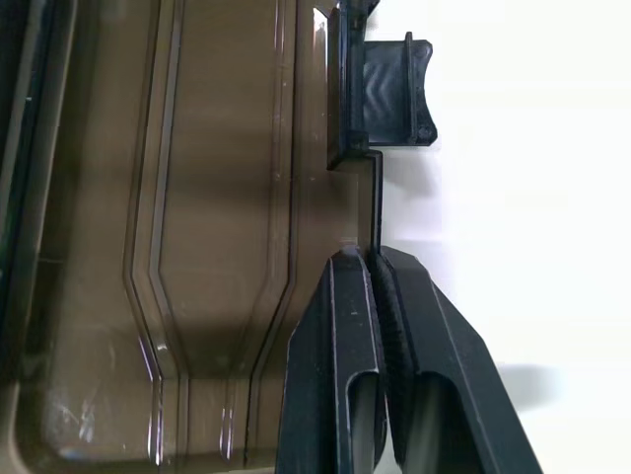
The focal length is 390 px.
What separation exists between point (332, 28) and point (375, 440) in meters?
0.106

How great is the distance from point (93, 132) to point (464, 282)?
11.2 centimetres

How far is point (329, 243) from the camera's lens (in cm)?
10.6

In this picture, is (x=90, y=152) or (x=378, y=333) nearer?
(x=378, y=333)

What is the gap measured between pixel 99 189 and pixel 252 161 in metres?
0.039

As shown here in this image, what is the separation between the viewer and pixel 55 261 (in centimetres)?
9.0

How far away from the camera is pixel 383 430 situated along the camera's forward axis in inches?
2.49

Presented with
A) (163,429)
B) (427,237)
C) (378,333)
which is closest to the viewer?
(378,333)

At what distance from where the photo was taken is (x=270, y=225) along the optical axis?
104 mm

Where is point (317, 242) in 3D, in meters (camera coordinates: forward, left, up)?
(0.105, -0.002, -0.002)

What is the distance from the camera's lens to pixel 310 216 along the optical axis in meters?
0.107

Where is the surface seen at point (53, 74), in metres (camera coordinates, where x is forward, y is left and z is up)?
(0.097, 0.065, 0.041)

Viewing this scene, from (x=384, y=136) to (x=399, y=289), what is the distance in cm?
4.6

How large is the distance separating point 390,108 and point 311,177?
28 millimetres

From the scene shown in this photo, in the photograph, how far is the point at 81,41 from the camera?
10.0 cm

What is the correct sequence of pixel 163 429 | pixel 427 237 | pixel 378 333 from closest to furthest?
pixel 378 333 → pixel 163 429 → pixel 427 237

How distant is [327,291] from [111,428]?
59 mm

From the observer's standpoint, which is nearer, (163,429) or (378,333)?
(378,333)

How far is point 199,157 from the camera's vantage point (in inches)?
4.05

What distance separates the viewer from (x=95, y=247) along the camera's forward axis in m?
0.093

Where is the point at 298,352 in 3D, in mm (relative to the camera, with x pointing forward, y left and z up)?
(64, 2, -19)

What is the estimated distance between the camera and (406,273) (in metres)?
0.076

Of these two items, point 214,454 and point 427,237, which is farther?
point 427,237
